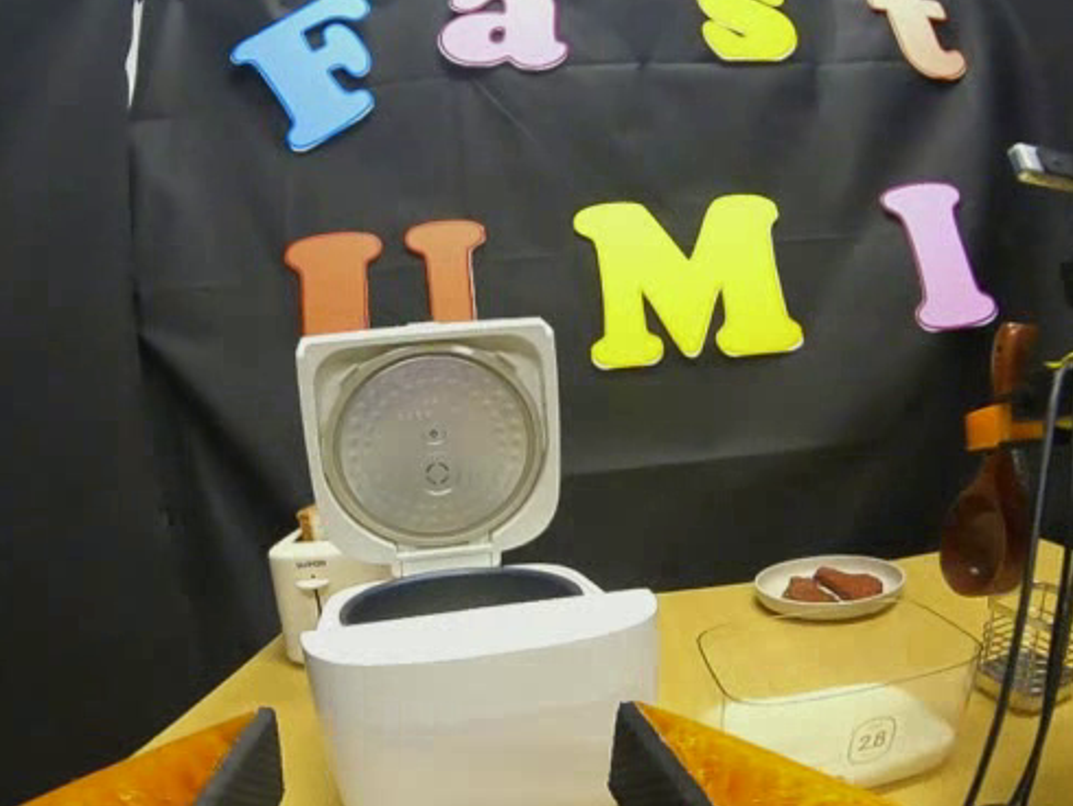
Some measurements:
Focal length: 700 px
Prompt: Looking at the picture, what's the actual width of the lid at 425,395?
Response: 21.9 centimeters

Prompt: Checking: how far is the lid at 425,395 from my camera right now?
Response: 59.4 centimeters

